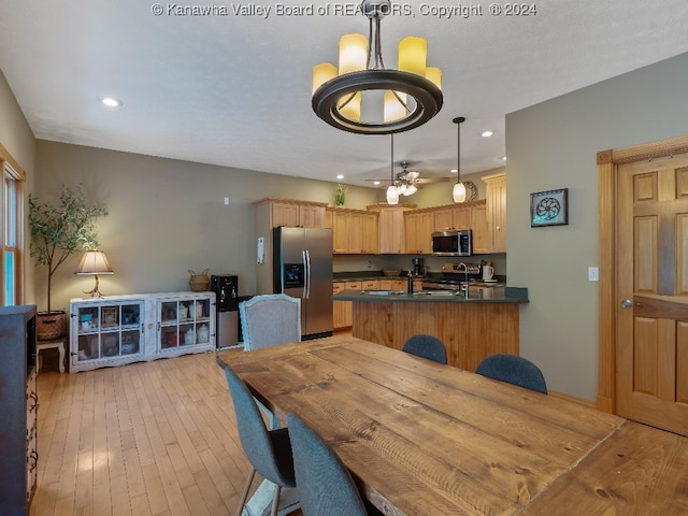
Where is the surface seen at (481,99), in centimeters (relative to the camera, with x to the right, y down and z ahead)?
(119, -137, 308)

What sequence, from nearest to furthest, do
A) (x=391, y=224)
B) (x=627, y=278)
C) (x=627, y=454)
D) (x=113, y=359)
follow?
(x=627, y=454) → (x=627, y=278) → (x=113, y=359) → (x=391, y=224)

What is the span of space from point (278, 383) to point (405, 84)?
142cm

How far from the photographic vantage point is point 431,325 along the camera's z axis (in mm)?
3373

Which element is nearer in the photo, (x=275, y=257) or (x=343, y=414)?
(x=343, y=414)

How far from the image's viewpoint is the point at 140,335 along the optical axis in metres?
4.37

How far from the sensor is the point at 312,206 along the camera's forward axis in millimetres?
5641

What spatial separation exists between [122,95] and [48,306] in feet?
8.82

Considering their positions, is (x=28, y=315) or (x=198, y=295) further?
(x=198, y=295)

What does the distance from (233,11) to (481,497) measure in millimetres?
2473

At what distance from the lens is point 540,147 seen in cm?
314

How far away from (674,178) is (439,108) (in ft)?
6.76

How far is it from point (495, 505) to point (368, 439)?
405 millimetres

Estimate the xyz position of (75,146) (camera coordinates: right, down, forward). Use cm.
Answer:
(-324, -134, 429)

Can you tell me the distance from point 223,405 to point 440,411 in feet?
7.87

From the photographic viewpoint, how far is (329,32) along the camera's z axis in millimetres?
2180

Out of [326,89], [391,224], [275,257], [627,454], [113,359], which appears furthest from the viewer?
[391,224]

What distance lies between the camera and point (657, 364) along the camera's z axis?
103 inches

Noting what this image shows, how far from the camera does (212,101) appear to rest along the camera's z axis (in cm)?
310

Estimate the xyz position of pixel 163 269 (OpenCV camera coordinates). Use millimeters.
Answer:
(-2475, 155, 4879)

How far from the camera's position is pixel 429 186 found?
655cm

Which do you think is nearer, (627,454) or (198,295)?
(627,454)

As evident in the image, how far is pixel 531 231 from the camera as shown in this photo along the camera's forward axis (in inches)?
126
